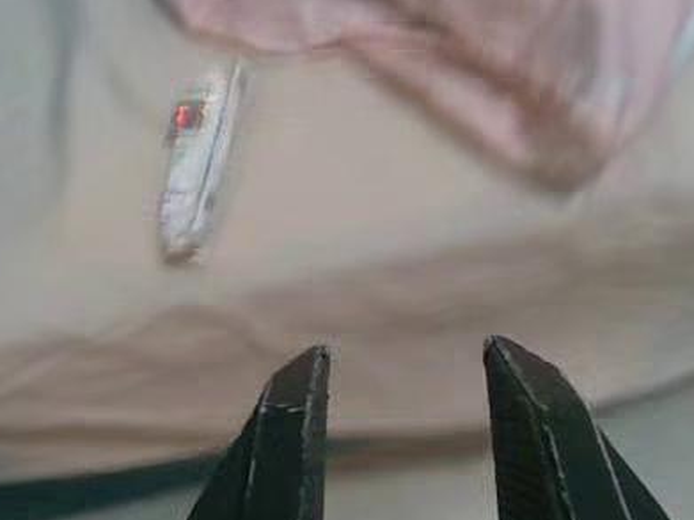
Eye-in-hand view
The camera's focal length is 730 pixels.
quick check: pixel <591, 483> or pixel <242, 206> closer to cam?
pixel <591, 483>
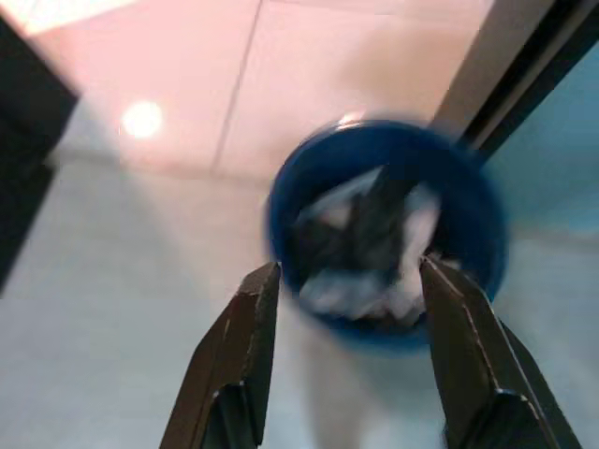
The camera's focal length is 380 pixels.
quick check: pixel <276, 267> or pixel <398, 64> closer to cam?
pixel <276, 267>
